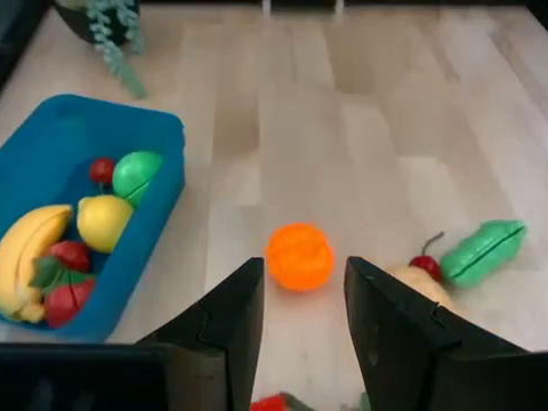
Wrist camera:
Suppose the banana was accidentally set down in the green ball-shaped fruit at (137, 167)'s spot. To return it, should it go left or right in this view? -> left
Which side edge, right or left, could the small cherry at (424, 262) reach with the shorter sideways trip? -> right
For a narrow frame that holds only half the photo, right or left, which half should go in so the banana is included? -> left
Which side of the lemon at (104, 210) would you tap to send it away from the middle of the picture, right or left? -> right
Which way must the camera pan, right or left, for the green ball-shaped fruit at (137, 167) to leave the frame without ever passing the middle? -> right
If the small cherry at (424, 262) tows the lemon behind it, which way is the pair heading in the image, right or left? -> right
